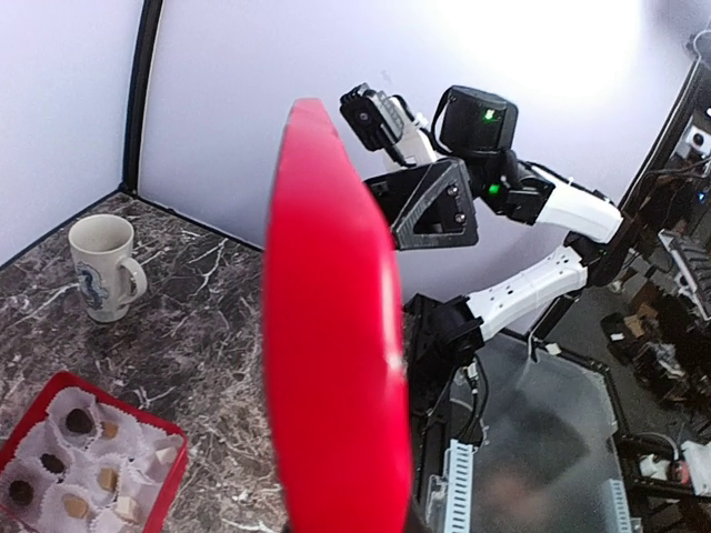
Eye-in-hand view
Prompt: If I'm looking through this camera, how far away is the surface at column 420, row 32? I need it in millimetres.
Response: Roughly 548 mm.

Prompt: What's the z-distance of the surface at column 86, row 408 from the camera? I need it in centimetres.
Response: Roughly 36.1 cm.

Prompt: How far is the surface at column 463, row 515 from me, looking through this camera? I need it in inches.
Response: Roughly 16.8 in.

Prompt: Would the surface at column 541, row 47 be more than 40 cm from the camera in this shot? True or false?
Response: True.

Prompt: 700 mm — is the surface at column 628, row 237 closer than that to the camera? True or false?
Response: True.

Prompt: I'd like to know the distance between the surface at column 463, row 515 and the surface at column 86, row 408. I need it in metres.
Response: Roughly 0.504 m.

